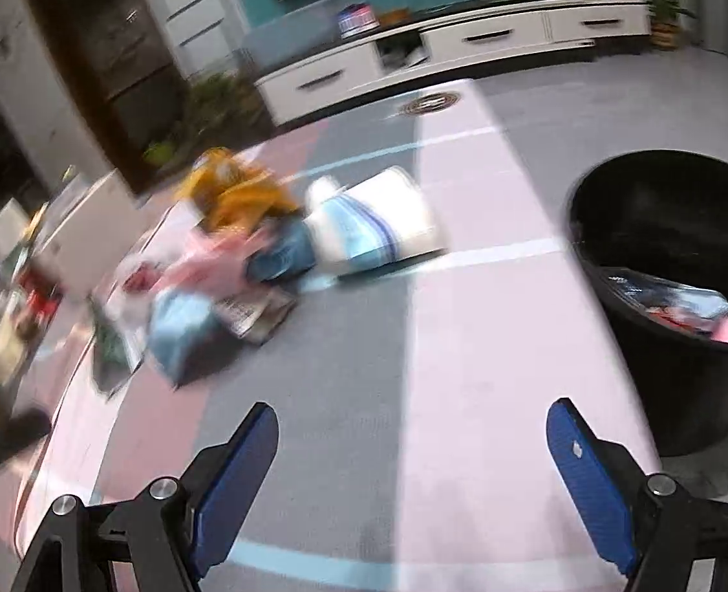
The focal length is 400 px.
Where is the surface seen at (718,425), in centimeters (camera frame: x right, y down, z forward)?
(26.4, 10.0, 20.0)

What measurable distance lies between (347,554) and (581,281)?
0.693ft

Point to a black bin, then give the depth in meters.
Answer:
(706, 294), 0.275 meters

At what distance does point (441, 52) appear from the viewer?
1620 mm

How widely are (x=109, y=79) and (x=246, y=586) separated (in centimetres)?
418.7

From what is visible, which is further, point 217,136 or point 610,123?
point 217,136

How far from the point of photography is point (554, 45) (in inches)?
59.40

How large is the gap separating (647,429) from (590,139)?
122.7 cm

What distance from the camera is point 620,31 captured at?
1.375m

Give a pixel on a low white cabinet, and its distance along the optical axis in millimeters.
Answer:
[454,52], 1610 millimeters

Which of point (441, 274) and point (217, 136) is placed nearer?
point (441, 274)

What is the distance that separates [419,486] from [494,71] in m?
2.031

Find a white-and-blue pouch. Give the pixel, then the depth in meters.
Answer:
(377,230), 0.291 meters

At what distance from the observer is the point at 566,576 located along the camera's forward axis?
12.4 cm

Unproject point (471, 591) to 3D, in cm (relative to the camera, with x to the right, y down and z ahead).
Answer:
(4.3, 13.2, 13.7)

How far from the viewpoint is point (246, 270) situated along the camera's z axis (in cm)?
28.8

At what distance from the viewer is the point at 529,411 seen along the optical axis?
18.6 centimetres

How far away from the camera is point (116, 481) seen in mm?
259

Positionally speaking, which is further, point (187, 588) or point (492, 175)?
point (492, 175)

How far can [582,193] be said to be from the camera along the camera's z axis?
0.890 ft
